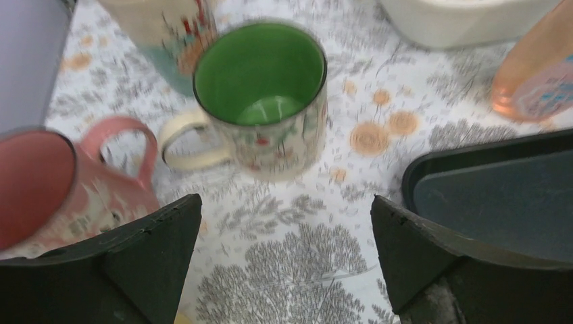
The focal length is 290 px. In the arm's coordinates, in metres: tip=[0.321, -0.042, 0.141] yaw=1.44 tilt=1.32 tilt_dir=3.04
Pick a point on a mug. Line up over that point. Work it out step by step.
Mug: at (259, 77)
Spot straight below the gripper: (298, 246)
Error right in the image ~ -0.033 m
Error up in the image ~ 0.152 m
Image right, in the arm's axes = (cos(yaw), sin(yaw)) = (cos(1.44), sin(1.44)) = (0.130, 0.991)
Image up, in the arm's axes = (-sin(yaw), cos(yaw)) = (-0.991, 0.130)
Move = error right * image right + error up * image up = -0.033 * (0.130, 0.991) + 0.152 * (-0.991, 0.130) = (-0.155, -0.013) m
New position = tip + move = (0.321, -0.042) + (-0.155, -0.013) = (0.166, -0.055) m
Distance to move = sqrt((-0.155)**2 + (-0.013)**2) = 0.156 m
Lined up before the move (within 0.02 m)? 0.156 >= 0.02, so no
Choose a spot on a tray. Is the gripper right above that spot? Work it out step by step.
Tray: at (488, 189)
Spot straight below the gripper: (298, 246)
Error right in the image ~ 0.180 m
Error up in the image ~ 0.049 m
Image right, in the arm's axes = (cos(yaw), sin(yaw)) = (cos(1.44), sin(1.44)) = (0.130, 0.991)
Image up, in the arm's axes = (-sin(yaw), cos(yaw)) = (-0.991, 0.130)
Move = error right * image right + error up * image up = 0.180 * (0.130, 0.991) + 0.049 * (-0.991, 0.130) = (-0.025, 0.185) m
New position = tip + move = (0.321, -0.042) + (-0.025, 0.185) = (0.296, 0.143) m
Distance to move = sqrt((-0.025)**2 + 0.185**2) = 0.187 m
Lined up (within 0.02 m)? 0.187 >= 0.02, so no
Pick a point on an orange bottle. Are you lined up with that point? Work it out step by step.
Orange bottle: at (532, 88)
Spot straight below the gripper: (298, 246)
Error right in the image ~ 0.212 m
Error up in the image ~ 0.124 m
Image right, in the arm's axes = (cos(yaw), sin(yaw)) = (cos(1.44), sin(1.44)) = (0.130, 0.991)
Image up, in the arm's axes = (-sin(yaw), cos(yaw)) = (-0.991, 0.130)
Move = error right * image right + error up * image up = 0.212 * (0.130, 0.991) + 0.124 * (-0.991, 0.130) = (-0.095, 0.226) m
New position = tip + move = (0.321, -0.042) + (-0.095, 0.226) = (0.226, 0.184) m
Distance to move = sqrt((-0.095)**2 + 0.226**2) = 0.245 m
Lined up (within 0.02 m)? 0.245 >= 0.02, so no
